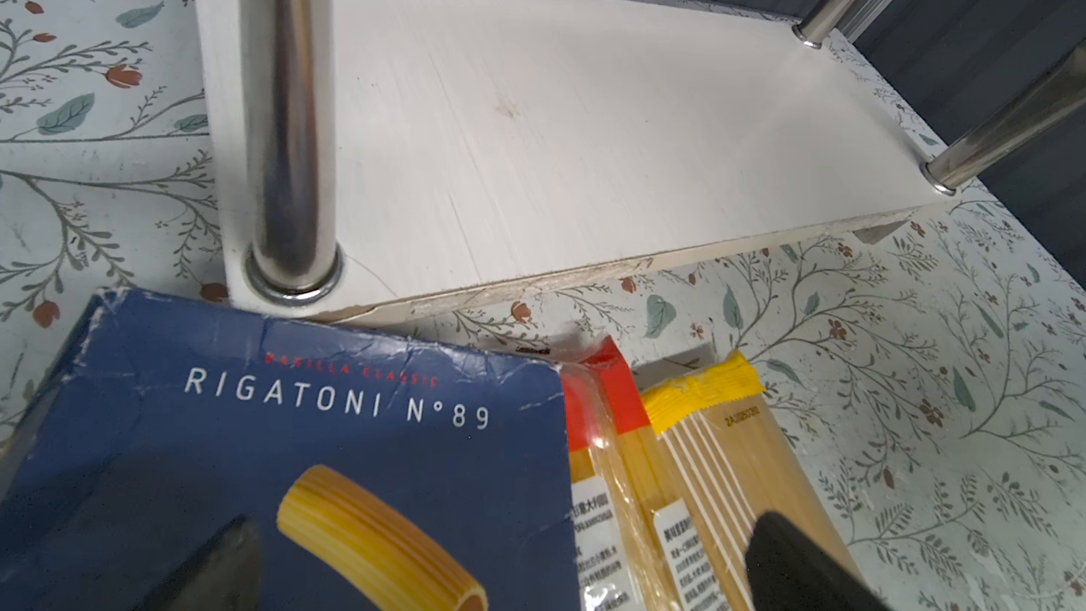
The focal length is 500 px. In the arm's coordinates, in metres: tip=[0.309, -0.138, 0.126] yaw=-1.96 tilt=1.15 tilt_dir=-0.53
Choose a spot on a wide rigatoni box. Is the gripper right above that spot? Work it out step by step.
Wide rigatoni box: pixel (256, 467)
Where the gripper would land: (443, 583)
Gap right in the image ≈ -0.053 m
Gap up in the image ≈ 0.023 m
Image right, in the arm's axes = (cos(yaw), sin(yaw)) = (cos(-1.96), sin(-1.96)) = (-0.379, -0.925)
Image up, in the arm's axes = (-sin(yaw), cos(yaw)) = (0.925, -0.379)
Move = gap right * image right + gap up * image up = -0.053 * (-0.379, -0.925) + 0.023 * (0.925, -0.379) = (0.041, 0.040) m
New position = tip + move = (0.309, -0.138) + (0.041, 0.040) = (0.350, -0.098) m
Length of the move = sqrt(0.041^2 + 0.040^2) = 0.057 m
Lined up (within 0.02 m)? 0.057 >= 0.02, so no
